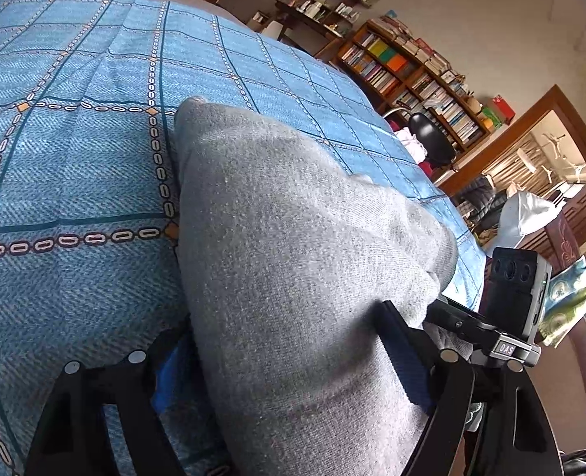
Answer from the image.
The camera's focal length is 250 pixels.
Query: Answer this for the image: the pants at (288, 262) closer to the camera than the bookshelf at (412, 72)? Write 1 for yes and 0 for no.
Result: 1
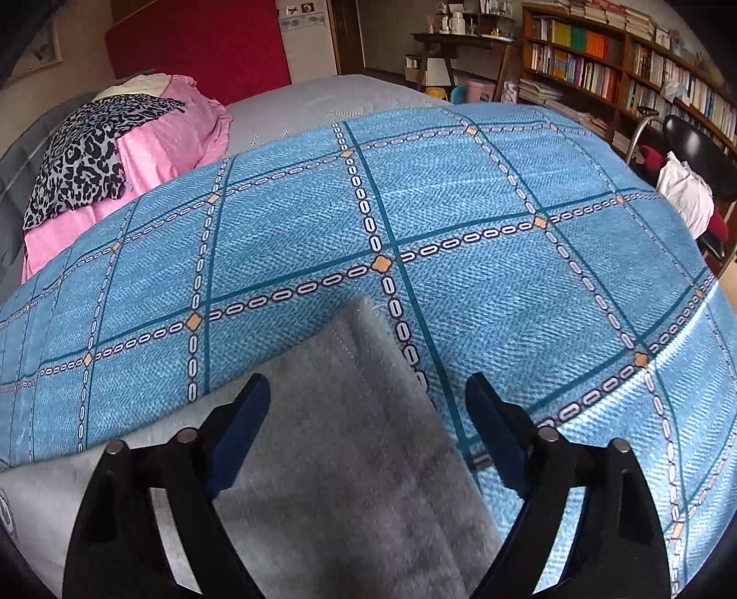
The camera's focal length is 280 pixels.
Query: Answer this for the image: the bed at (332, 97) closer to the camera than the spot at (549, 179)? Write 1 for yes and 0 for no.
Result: 0
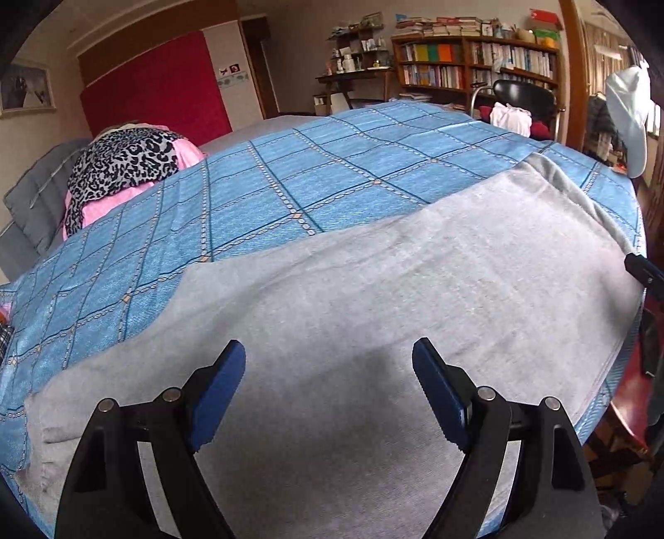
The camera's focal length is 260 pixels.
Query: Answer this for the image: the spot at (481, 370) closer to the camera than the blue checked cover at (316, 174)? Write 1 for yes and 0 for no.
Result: 1
